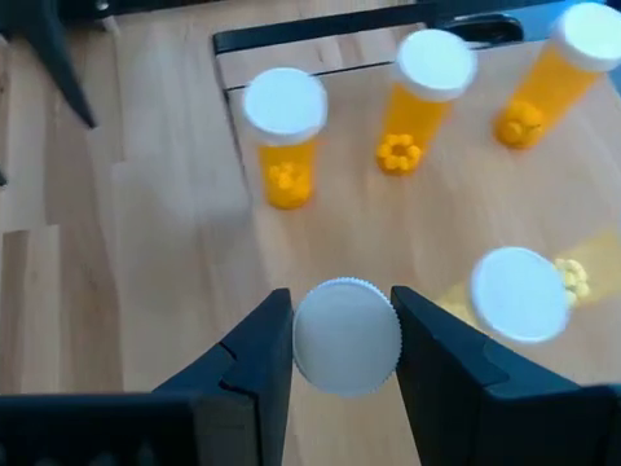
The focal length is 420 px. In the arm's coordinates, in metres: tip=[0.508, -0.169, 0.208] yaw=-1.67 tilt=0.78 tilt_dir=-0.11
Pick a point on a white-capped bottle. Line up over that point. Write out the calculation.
White-capped bottle: at (347, 335)
Spot straight below the gripper: (345, 305)
Error right in the image ~ -0.001 m
Error up in the image ~ -0.010 m
Image right, in the arm's axes = (cos(yaw), sin(yaw)) = (cos(-1.67), sin(-1.67)) = (-0.099, -0.995)
Image up, in the arm's axes = (-sin(yaw), cos(yaw)) = (0.995, -0.099)
Move = error right * image right + error up * image up = -0.001 * (-0.099, -0.995) + (-0.010) * (0.995, -0.099) = (-0.010, 0.002) m
Goal = tip + move = (0.508, -0.169) + (-0.010, 0.002) = (0.498, -0.167) m
Distance to move = sqrt((-0.010)**2 + 0.002**2) = 0.010 m
Lined up before moving (within 0.02 m)? 0.010 < 0.02, so yes
